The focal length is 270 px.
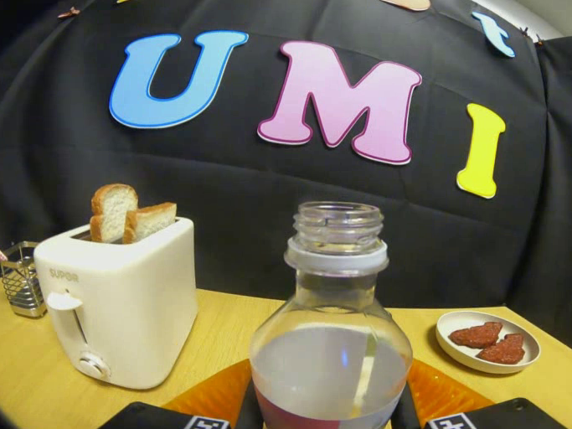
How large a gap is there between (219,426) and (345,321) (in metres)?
0.061

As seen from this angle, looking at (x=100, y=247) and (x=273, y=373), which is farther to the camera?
(x=100, y=247)

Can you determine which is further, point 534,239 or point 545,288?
point 534,239

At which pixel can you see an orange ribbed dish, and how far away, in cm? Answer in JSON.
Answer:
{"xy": [208, 397], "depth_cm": 8.4}

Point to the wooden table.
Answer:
[32,374]

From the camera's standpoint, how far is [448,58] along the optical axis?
22.09 inches

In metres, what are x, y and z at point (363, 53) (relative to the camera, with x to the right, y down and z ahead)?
(0.164, -0.459, 0.540)

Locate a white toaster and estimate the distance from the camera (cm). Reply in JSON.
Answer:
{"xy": [120, 307], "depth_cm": 18.5}

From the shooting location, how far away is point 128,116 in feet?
1.633

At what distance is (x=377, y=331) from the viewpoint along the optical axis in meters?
0.079

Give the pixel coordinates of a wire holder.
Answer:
(22, 280)

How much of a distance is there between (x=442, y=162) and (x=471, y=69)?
0.397 m

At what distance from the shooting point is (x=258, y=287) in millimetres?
572

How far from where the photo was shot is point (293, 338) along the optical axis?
82mm

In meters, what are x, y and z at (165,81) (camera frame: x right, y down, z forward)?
(-0.280, -0.341, 0.500)

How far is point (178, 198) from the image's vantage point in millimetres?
534

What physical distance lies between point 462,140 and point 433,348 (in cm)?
59.4

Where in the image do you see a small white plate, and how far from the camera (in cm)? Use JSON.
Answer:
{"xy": [488, 340], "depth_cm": 29.5}

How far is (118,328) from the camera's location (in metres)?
0.184

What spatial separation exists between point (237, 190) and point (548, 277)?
986mm

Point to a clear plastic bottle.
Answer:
(332,323)

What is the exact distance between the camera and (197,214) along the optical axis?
54.3 cm

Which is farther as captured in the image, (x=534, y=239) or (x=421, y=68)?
(x=534, y=239)
